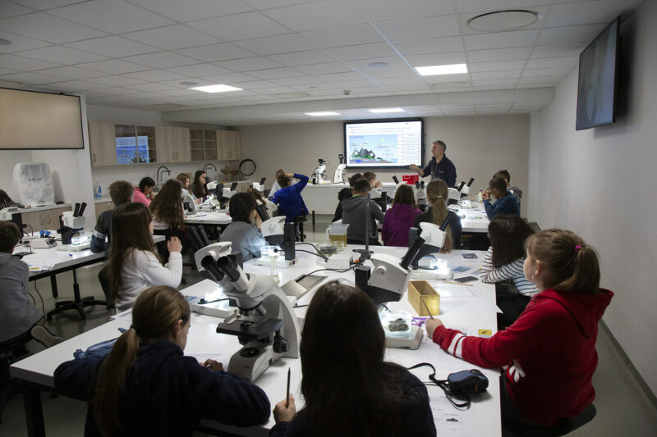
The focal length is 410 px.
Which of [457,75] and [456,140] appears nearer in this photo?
[457,75]

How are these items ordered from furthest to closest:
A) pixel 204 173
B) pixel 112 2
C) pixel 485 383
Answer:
pixel 204 173
pixel 112 2
pixel 485 383

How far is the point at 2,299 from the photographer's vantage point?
2361 mm

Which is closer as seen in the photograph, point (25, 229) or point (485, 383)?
point (485, 383)

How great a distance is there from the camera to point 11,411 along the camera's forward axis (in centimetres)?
244

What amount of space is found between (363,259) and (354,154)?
749 centimetres

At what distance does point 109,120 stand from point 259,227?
5.88m

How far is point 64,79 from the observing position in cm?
497

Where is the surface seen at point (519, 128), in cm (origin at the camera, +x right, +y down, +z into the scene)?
(414, -196, 886)

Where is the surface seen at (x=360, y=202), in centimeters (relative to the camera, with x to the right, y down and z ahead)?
(33, -16, 411)

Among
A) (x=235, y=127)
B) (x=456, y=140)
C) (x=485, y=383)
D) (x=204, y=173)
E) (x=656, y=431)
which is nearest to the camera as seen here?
(x=485, y=383)

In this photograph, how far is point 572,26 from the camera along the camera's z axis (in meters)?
3.19

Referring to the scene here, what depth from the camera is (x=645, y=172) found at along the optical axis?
2555mm

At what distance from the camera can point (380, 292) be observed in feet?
5.34

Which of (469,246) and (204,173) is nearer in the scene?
(469,246)

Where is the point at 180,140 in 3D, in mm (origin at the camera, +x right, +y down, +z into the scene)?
(-3193, -1681, 8797)

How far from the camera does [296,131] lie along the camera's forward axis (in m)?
10.5

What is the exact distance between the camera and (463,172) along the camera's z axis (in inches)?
363

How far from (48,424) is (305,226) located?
6182 mm

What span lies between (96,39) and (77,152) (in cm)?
348

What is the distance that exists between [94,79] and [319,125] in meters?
5.90

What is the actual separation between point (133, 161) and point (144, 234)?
6160 millimetres

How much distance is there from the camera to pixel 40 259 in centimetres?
333
